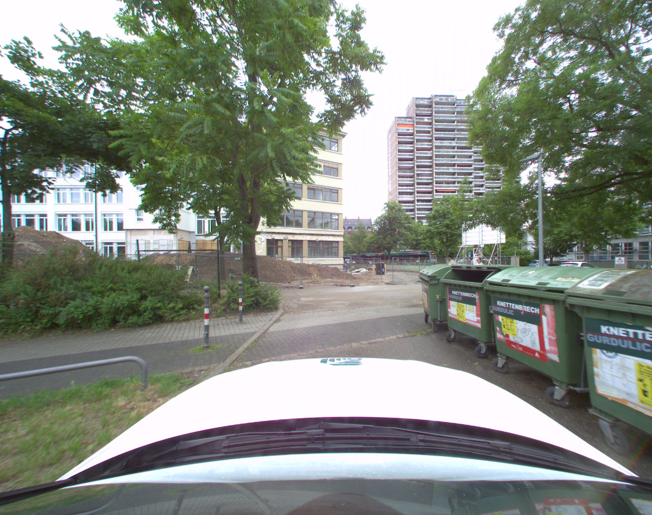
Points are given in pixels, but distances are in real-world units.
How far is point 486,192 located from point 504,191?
36.1 inches

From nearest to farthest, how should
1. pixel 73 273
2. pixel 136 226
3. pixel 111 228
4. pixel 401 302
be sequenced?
pixel 73 273
pixel 401 302
pixel 136 226
pixel 111 228

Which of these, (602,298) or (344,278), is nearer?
(602,298)

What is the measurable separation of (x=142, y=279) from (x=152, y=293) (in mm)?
457

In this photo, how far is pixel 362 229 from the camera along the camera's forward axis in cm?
5843

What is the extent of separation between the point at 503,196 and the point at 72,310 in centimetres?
1420

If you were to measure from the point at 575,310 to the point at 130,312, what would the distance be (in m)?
8.19

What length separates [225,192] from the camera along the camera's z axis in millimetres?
6701

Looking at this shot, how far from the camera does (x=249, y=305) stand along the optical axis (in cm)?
789

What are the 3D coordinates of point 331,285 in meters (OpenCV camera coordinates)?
(0.45, 1.93, 17.65)

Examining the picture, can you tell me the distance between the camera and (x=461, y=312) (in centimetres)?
446

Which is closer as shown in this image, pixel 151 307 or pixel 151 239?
pixel 151 307

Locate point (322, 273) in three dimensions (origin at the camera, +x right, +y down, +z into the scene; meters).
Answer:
(-0.23, 1.63, 26.13)

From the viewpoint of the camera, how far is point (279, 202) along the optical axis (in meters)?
7.33

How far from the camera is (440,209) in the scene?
121 ft

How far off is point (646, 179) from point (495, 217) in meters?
7.34

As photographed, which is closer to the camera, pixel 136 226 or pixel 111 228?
pixel 136 226

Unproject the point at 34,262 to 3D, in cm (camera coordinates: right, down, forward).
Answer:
(-753, 12, 705)

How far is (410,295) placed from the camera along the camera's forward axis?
1203 centimetres

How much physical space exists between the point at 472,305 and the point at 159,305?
7.02 meters

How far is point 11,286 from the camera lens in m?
5.95

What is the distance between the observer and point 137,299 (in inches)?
250

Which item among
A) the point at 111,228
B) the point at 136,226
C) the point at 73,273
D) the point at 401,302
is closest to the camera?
the point at 73,273
